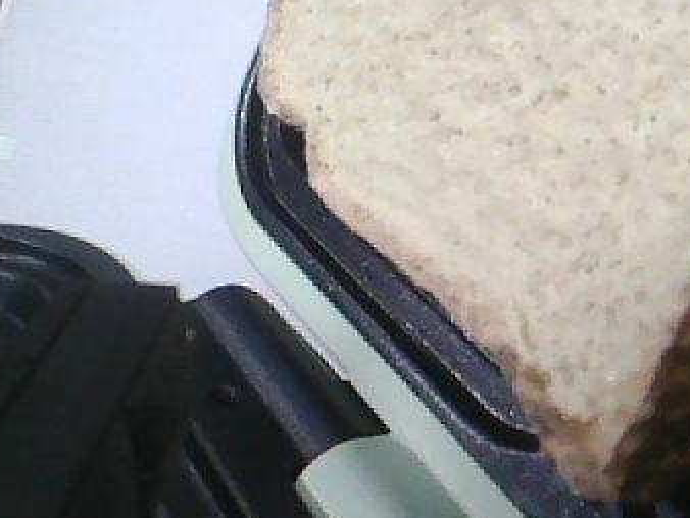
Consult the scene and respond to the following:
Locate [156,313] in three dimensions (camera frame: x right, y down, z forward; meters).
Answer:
(-0.019, 0.005, 0.105)

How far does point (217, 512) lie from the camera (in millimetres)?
170

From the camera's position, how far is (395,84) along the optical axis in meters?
0.174

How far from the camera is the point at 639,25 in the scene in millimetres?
134

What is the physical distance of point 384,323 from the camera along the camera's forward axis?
0.622 feet

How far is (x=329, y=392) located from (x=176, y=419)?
0.084 metres

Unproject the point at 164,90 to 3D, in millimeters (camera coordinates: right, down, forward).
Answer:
(-67, -63, 377)

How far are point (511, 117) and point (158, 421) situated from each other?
0.076m

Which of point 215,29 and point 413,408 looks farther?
point 215,29

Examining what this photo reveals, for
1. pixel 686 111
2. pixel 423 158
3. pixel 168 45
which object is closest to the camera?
pixel 686 111

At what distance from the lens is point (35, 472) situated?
0.083m

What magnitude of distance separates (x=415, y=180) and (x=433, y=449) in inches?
1.83

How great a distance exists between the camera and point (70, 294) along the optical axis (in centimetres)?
10.8

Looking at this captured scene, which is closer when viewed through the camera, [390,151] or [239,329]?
[390,151]

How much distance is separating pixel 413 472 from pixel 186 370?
0.246 feet

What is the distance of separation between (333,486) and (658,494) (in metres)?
0.056

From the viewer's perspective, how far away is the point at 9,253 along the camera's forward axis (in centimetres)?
21.6

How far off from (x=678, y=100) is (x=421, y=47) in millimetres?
55

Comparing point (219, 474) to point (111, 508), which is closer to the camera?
point (111, 508)

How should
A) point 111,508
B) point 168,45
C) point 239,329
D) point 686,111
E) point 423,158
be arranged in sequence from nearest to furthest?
point 111,508 < point 686,111 < point 423,158 < point 239,329 < point 168,45

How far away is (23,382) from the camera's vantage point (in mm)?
94

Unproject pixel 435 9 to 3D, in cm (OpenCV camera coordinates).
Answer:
(1.5, -4.3, 16.8)

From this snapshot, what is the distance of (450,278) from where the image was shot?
159mm
